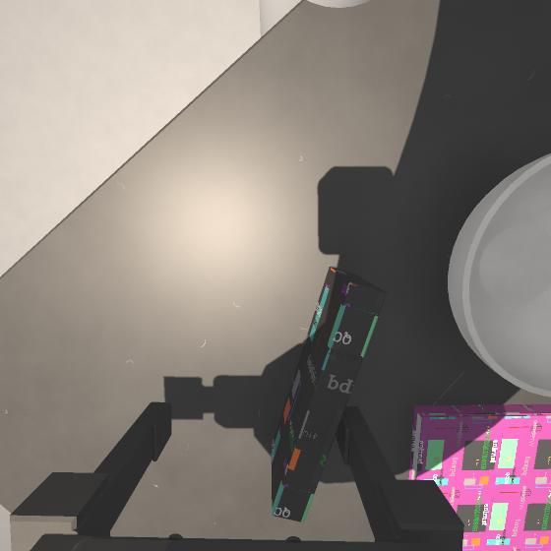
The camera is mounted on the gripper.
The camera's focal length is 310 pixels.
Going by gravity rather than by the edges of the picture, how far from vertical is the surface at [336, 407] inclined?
90°.

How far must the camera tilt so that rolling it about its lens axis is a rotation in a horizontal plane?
10°.

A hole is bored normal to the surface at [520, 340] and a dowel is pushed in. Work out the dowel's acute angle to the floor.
52°.

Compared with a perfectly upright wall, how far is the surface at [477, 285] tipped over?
63°.

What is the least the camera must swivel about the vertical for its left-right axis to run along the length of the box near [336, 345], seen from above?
74°.

